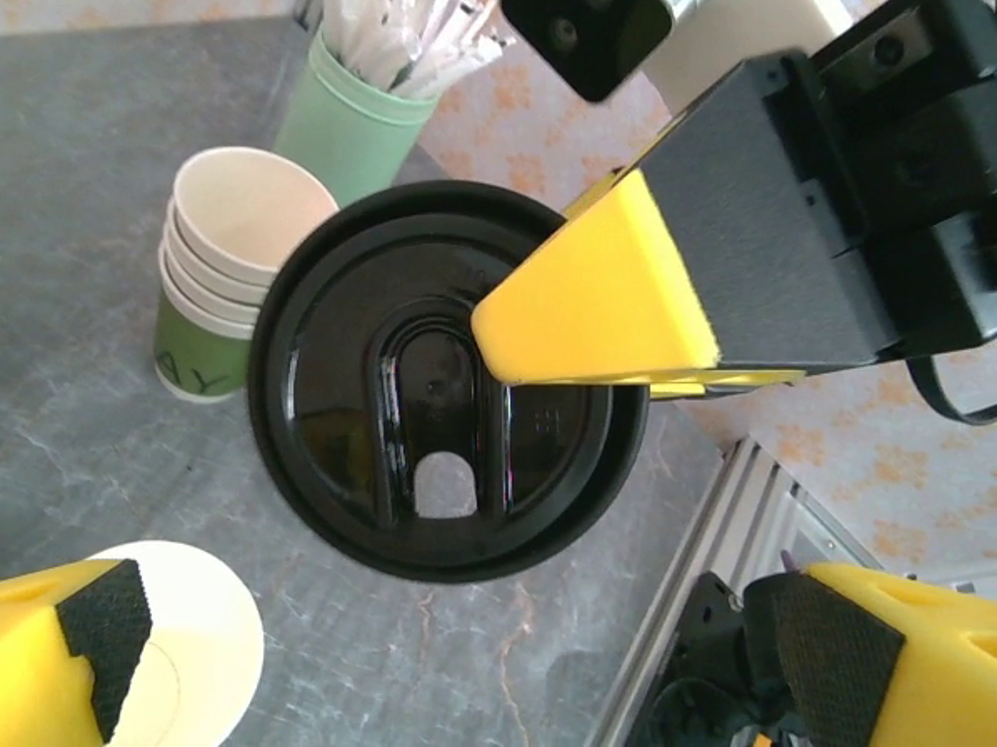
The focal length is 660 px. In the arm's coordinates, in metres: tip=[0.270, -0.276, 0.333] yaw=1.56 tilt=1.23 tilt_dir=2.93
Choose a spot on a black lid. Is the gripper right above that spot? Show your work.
Black lid: at (449, 381)
Going straight down, the gripper lands: below the picture
Gap right in the picture ≈ 0.004 m
Gap up in the picture ≈ 0.051 m
Picture right, in the arm's axes = (cos(yaw), sin(yaw)) = (cos(1.56), sin(1.56)) = (0.011, 1.000)
Picture up, in the arm's axes = (-sin(yaw), cos(yaw)) = (-1.000, 0.011)
Move = gap right × picture right + gap up × picture up = 0.004 × (0.011, 1.000) + 0.051 × (-1.000, 0.011) = (-0.051, 0.005) m
Goal = tip + move = (0.270, -0.276) + (-0.051, 0.005) = (0.219, -0.271) m
Distance to move = √((-0.051)² + 0.005²) = 0.051 m
Lined up (within 0.02 m)? 0.051 ≥ 0.02, so no
